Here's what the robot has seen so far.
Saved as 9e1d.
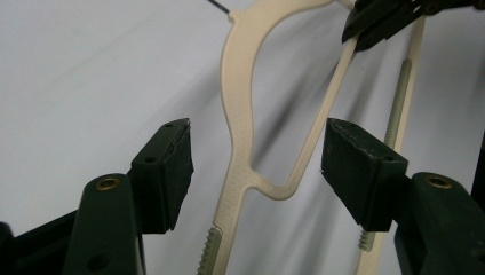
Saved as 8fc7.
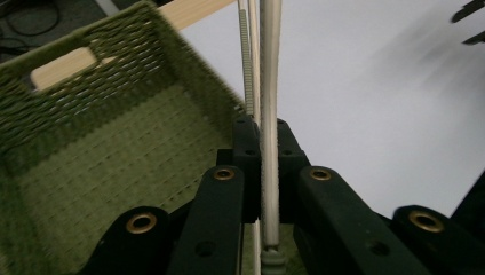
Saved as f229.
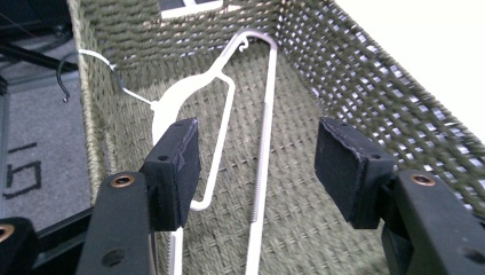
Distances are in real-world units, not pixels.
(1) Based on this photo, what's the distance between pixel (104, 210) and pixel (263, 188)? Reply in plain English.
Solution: Around 216 millimetres.
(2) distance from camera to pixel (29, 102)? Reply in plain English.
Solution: Somewhere near 1110 millimetres.
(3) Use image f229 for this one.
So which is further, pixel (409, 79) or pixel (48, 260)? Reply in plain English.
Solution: Pixel (409, 79), by depth.
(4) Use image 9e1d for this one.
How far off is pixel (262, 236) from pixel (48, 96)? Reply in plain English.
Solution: Around 190 millimetres.
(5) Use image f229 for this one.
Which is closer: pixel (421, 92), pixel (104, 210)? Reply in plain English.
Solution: Pixel (104, 210) is closer.
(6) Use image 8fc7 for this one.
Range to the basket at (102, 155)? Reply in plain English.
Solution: It's 333 millimetres away.
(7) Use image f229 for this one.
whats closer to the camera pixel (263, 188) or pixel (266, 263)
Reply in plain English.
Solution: Should be pixel (266, 263).
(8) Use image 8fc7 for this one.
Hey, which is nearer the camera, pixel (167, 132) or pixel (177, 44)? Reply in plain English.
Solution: Pixel (177, 44) is nearer the lens.
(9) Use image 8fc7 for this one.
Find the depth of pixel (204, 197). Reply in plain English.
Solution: It's roughly 66 millimetres from the lens.
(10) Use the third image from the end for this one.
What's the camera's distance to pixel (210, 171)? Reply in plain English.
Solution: Roughly 179 millimetres from the viewpoint.
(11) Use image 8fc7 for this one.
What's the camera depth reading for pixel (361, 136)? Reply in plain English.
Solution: Depth: 370 millimetres.
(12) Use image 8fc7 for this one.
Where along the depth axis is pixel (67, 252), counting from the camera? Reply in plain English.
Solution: Around 281 millimetres.
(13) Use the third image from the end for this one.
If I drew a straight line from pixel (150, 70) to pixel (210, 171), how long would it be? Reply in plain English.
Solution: About 104 millimetres apart.
